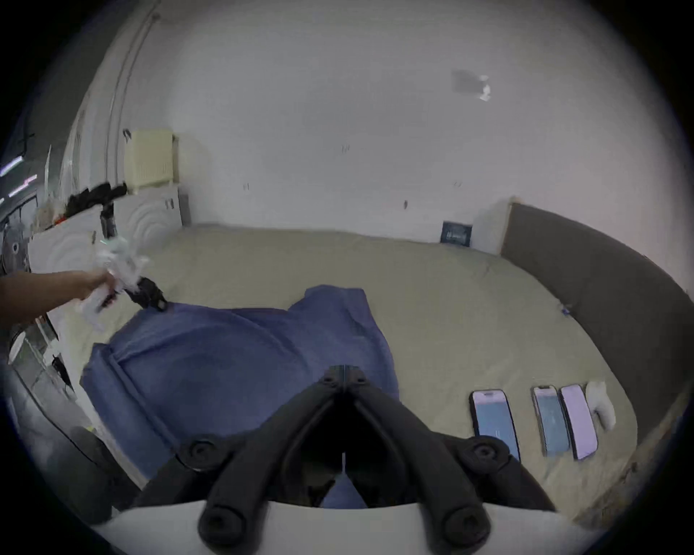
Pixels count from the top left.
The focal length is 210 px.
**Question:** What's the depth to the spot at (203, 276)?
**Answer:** Looks like 53.8 centimeters.

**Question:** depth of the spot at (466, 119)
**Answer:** It's 74.9 centimeters away.

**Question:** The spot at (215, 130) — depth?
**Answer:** Approximately 97.0 centimeters.

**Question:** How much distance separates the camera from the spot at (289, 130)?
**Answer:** Roughly 93.7 centimeters from the viewpoint.

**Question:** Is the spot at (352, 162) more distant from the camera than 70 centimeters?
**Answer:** yes

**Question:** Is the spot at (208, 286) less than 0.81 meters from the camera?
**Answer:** yes

